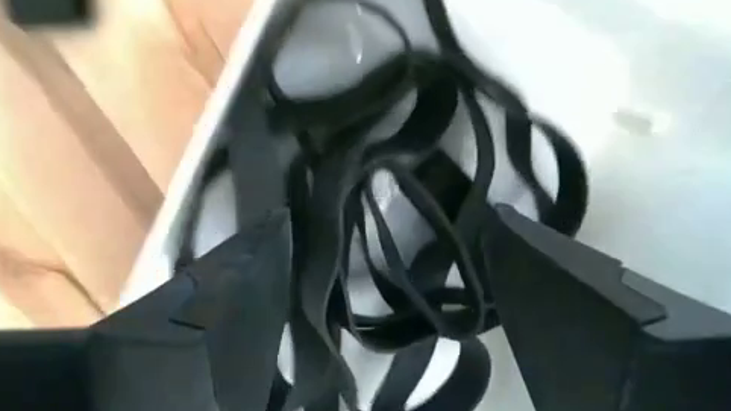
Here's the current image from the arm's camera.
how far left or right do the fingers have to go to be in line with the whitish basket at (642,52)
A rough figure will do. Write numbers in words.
right: ten centimetres

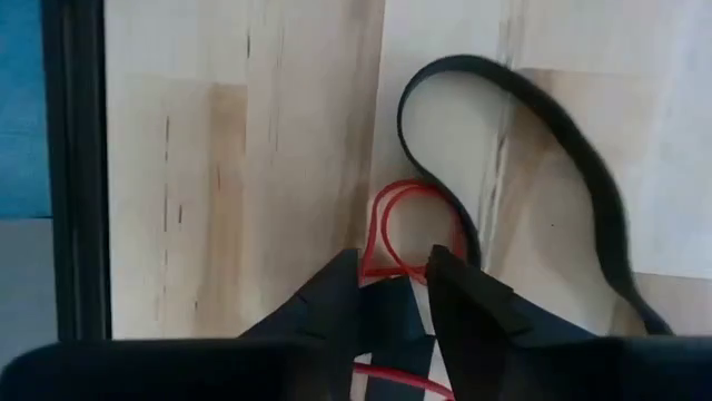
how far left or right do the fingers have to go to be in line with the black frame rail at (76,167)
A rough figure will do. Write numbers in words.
left: eleven centimetres

